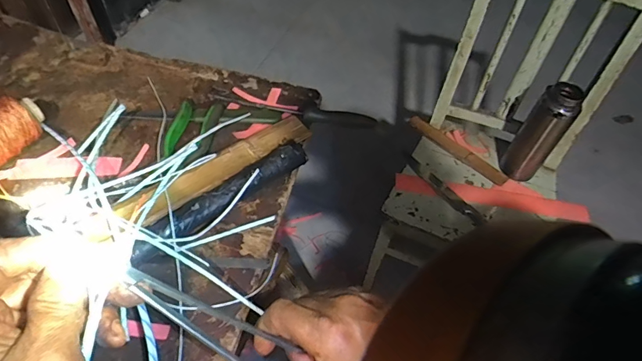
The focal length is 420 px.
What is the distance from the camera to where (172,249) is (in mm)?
432

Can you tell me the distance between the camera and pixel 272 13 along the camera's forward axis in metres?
1.683

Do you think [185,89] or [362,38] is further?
[362,38]

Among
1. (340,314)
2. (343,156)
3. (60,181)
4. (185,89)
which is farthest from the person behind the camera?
(343,156)

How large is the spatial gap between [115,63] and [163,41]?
116.4cm

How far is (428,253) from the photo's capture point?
84.0 centimetres

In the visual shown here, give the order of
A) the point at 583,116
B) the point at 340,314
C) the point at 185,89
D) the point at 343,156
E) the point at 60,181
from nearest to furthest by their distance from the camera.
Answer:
the point at 340,314 < the point at 60,181 < the point at 185,89 < the point at 583,116 < the point at 343,156

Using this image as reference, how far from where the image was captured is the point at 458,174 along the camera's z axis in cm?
87.5

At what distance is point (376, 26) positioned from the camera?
1.656 meters

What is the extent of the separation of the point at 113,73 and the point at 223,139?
221 mm

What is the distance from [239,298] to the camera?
0.433 meters

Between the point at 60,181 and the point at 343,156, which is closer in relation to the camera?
the point at 60,181

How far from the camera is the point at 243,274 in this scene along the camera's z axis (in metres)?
0.463

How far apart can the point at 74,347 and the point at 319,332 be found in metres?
0.143

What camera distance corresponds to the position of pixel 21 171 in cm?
52.0

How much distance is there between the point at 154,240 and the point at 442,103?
2.273ft

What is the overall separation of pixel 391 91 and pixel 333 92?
22.5 centimetres

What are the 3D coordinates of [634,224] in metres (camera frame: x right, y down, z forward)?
(0.929, 0.131, 1.230)

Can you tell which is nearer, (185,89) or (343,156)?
(185,89)

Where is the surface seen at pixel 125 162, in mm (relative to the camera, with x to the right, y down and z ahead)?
(-254, -23, 545)

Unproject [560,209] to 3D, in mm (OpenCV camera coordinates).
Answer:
(473, 58, 819)

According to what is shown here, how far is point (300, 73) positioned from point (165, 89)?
106.1 centimetres

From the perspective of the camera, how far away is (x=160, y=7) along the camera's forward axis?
5.831 feet
